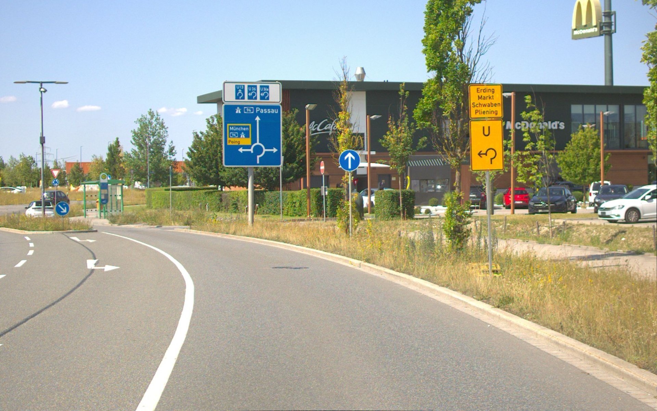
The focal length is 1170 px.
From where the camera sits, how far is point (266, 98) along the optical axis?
48910mm

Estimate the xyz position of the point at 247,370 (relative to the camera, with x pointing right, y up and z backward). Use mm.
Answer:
(-687, -1455, -10199)

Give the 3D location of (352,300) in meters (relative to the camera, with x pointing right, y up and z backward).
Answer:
(0.38, -1.42, -16.97)

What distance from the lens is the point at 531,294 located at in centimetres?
1537

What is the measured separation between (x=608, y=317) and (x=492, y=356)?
240cm

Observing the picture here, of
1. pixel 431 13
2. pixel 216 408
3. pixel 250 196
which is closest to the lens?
pixel 216 408

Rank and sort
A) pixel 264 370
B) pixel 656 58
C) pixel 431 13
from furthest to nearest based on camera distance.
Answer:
pixel 431 13 > pixel 656 58 > pixel 264 370

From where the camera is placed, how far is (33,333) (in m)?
12.9

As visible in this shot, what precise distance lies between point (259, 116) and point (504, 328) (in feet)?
118

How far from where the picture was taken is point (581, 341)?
11.5 m

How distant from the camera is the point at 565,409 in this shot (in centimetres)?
839

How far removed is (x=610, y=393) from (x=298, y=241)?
2634 centimetres

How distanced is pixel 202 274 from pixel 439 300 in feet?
21.1

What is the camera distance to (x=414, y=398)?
29.3ft

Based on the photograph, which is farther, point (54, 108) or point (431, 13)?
point (54, 108)

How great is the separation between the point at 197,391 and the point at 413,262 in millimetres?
13352

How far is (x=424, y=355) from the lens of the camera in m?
11.2

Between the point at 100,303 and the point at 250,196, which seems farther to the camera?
the point at 250,196

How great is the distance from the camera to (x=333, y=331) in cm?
1308

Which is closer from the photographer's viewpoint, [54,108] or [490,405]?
[490,405]

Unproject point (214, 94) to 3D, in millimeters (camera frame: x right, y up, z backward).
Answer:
(-4630, 4377, -48276)

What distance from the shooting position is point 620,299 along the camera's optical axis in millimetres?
13434

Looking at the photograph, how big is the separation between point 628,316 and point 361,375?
4108mm
